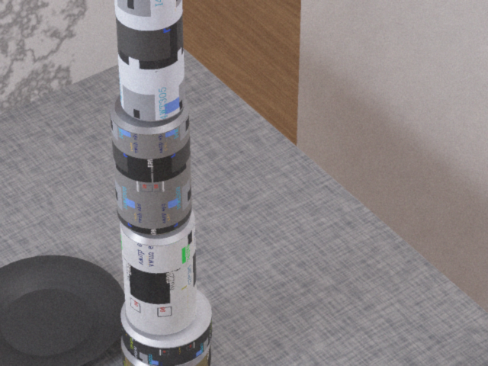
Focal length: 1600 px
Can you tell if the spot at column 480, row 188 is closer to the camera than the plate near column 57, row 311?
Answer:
no
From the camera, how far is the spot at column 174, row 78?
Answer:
It's roughly 1.29 m from the lens.
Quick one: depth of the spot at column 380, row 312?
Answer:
The spot at column 380, row 312 sits about 1.59 m away.
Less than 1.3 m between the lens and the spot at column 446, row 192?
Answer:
no
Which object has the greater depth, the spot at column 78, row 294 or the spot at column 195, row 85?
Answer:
Probably the spot at column 195, row 85.
